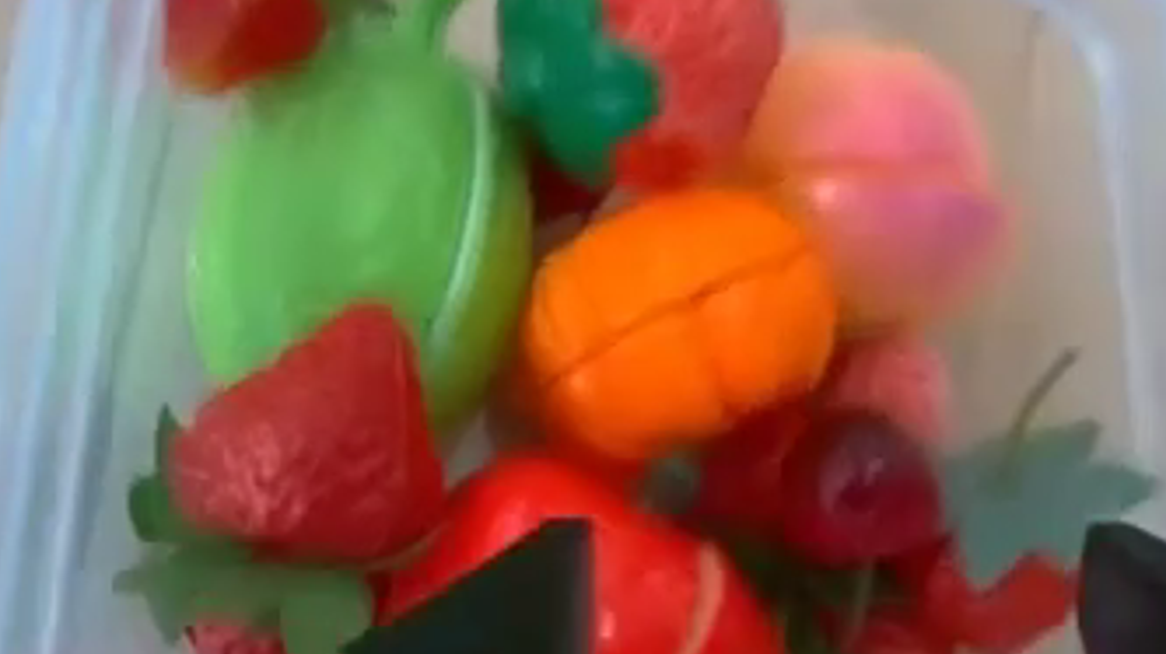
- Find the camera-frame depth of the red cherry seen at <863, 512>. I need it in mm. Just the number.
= 170
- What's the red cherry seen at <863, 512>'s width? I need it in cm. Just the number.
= 2.4
